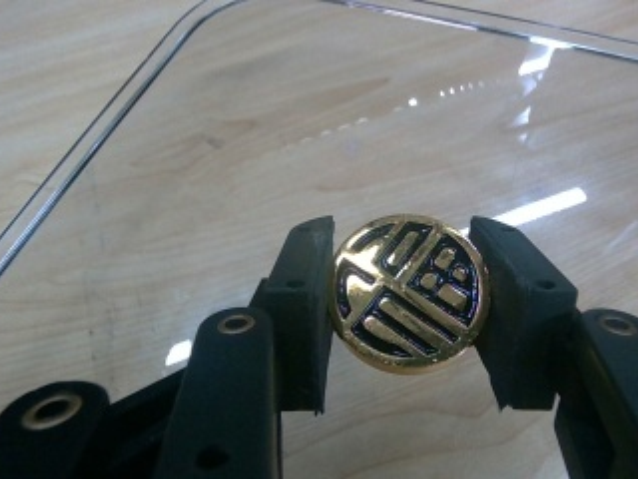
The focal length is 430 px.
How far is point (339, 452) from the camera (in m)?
0.14
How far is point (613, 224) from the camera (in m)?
0.18
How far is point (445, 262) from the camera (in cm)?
9.6
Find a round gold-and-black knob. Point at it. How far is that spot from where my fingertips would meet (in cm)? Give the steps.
Where the fingertips would meet: at (397, 268), depth: about 11.4 cm
Round gold-and-black knob: at (407, 294), depth: about 9.3 cm
Forward = object depth - fingertip depth = 9.3 - 11.4 = -2.1 cm
Right of the fingertips: about 0.0 cm
Down from the fingertips: about 0.4 cm
Total distance = sqrt(forward^2 + right^2 + down^2) = sqrt((-2.1)^2 + 0.0^2 + 0.4^2) = 2.1 cm
